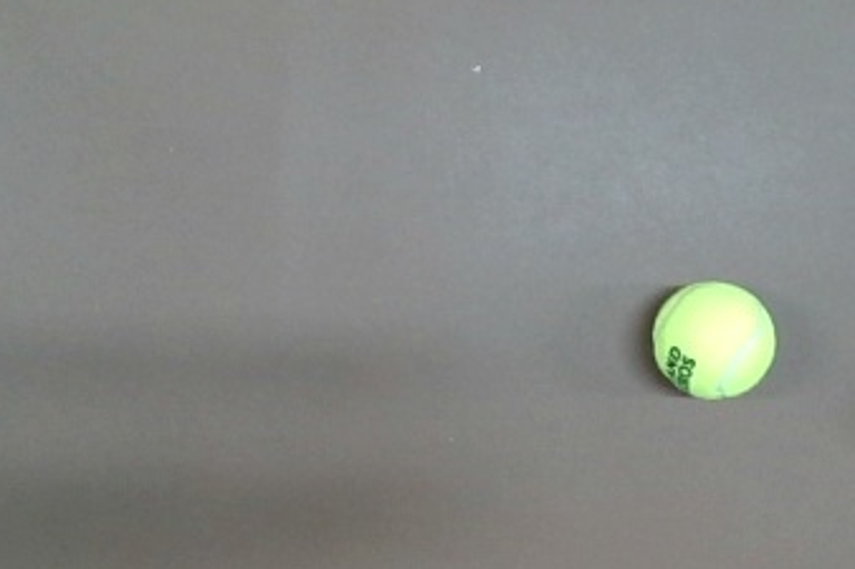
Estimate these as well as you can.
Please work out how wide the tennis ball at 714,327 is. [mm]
68
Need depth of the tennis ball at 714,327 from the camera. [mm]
550
